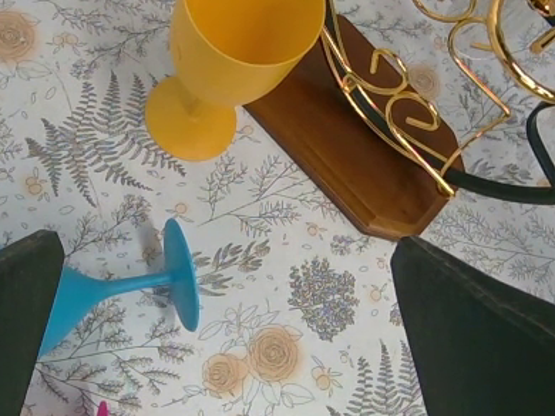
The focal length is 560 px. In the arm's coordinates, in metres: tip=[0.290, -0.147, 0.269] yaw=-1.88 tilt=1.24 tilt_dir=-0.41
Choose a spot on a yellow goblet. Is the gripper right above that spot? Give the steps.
Yellow goblet: at (251, 4)
Where the gripper would land: (119, 326)
Error right in the image ≈ 0.050 m
Error up in the image ≈ 0.178 m
Image right, in the arm's axes = (cos(yaw), sin(yaw)) = (cos(-1.88), sin(-1.88)) = (-0.304, -0.953)
Image up, in the arm's axes = (-sin(yaw), cos(yaw)) = (0.953, -0.304)
Move = error right × image right + error up × image up = 0.050 × (-0.304, -0.953) + 0.178 × (0.953, -0.304) = (0.154, -0.102) m
Target = tip + move = (0.290, -0.147) + (0.154, -0.102) = (0.444, -0.249) m
Length of the move = √(0.154² + (-0.102)²) = 0.185 m
Lined up (within 0.02 m)? 0.185 ≥ 0.02, so no
